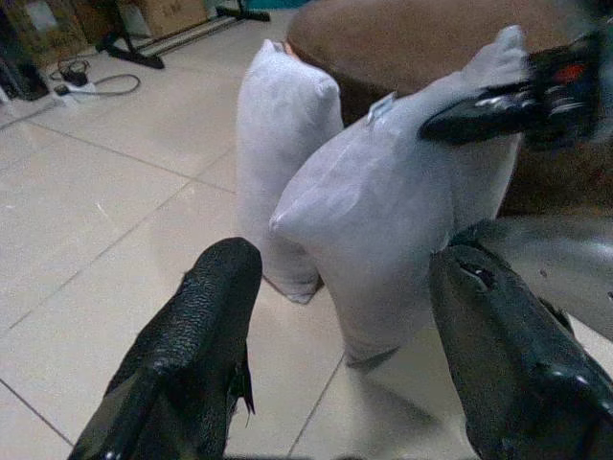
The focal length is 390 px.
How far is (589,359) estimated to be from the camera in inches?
2.40

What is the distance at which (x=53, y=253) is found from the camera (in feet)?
2.886

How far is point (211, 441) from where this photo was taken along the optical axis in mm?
70

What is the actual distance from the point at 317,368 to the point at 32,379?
0.488 metres

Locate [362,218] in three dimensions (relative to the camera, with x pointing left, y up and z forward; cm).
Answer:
(-4.1, 0.8, 32.3)

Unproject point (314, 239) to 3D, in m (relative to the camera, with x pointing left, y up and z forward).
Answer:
(-0.001, -0.008, 0.321)

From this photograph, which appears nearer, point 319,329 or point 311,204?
point 311,204

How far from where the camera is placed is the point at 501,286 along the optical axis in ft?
0.242

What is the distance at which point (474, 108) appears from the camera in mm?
277

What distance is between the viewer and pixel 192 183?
3.356 ft

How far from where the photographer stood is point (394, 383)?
2.001 feet

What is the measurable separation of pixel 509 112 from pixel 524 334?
0.242m

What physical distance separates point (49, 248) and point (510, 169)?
37.38 inches

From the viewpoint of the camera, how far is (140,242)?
881mm

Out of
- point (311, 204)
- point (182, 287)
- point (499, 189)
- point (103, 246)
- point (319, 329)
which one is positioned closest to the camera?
point (182, 287)

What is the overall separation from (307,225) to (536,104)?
17.7 cm

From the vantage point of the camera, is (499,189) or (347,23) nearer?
(499,189)

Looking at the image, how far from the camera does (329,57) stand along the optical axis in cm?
61.3

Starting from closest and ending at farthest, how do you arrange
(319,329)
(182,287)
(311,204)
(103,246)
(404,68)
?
(182,287), (311,204), (404,68), (319,329), (103,246)

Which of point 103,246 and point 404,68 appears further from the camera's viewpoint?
point 103,246

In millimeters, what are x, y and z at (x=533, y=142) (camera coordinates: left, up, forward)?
(-153, 61, 274)

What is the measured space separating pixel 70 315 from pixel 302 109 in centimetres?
60.5

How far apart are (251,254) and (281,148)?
0.489 meters
